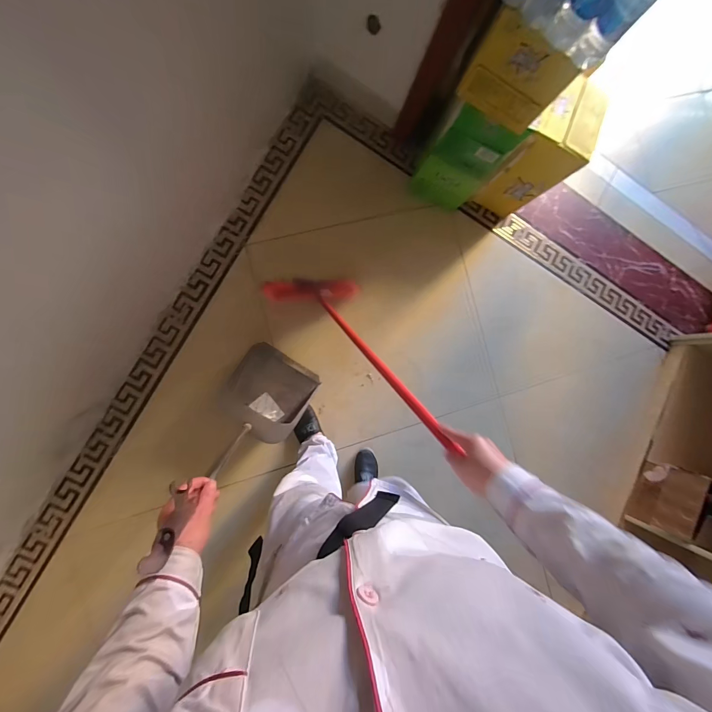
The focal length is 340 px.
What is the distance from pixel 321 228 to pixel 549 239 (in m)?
0.937

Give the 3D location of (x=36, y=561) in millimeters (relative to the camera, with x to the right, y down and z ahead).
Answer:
(-1034, 664, 1111)

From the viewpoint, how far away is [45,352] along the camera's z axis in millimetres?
933

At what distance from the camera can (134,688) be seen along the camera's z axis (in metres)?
0.307

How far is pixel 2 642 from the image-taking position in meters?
1.125

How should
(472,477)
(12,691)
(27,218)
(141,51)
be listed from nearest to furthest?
1. (472,477)
2. (27,218)
3. (141,51)
4. (12,691)

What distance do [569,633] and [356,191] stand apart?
4.795ft

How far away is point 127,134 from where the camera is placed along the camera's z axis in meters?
1.066

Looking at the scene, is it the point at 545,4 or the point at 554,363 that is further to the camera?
the point at 554,363

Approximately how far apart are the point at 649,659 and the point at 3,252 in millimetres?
1313

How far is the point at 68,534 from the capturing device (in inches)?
44.85

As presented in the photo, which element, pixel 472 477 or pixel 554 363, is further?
pixel 554 363

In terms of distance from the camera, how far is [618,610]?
0.315 metres

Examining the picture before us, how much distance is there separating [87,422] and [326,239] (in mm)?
1086

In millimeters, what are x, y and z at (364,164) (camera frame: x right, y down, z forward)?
(33, -751, 1343)

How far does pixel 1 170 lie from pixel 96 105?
1.156 ft

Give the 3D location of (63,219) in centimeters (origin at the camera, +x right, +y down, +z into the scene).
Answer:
(-81.2, -37.9, 95.3)

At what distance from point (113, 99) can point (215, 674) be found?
1.402 m

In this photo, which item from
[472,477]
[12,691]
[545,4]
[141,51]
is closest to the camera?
[472,477]

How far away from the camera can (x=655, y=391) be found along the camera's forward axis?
140.8 cm

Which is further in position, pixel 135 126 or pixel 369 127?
pixel 369 127

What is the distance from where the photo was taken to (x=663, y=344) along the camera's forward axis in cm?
152.6

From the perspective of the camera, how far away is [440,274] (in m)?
1.418
